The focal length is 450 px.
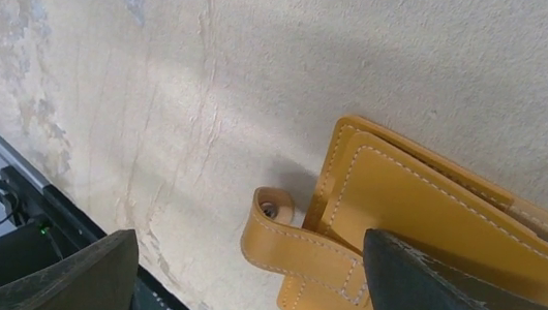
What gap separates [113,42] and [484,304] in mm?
214

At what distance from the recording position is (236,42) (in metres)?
0.18

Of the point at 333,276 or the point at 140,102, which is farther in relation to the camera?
the point at 140,102

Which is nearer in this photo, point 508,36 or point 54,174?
point 508,36

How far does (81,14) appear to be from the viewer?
0.25 metres

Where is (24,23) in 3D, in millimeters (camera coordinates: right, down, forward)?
(-170, -89, 297)

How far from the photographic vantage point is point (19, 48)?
31.6 cm

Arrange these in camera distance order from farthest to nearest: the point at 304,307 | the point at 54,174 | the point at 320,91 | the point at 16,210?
the point at 16,210
the point at 54,174
the point at 304,307
the point at 320,91

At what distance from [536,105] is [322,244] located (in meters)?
0.08

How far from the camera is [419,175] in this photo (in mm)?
134

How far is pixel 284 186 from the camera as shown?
0.617ft

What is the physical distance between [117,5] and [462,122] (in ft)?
0.57

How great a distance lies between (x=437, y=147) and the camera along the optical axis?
0.458 feet

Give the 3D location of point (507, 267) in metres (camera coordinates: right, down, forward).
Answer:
(0.062, 0.030, 0.120)

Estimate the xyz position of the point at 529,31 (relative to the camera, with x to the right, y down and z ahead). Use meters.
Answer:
(0.063, -0.031, 0.114)

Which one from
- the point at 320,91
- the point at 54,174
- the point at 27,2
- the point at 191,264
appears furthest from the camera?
the point at 54,174

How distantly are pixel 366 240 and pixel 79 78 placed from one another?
210 millimetres

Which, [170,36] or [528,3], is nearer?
[528,3]

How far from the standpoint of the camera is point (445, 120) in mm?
135

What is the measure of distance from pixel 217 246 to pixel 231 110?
8.1cm

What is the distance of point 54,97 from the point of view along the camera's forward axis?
30.6cm

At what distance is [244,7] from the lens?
170mm
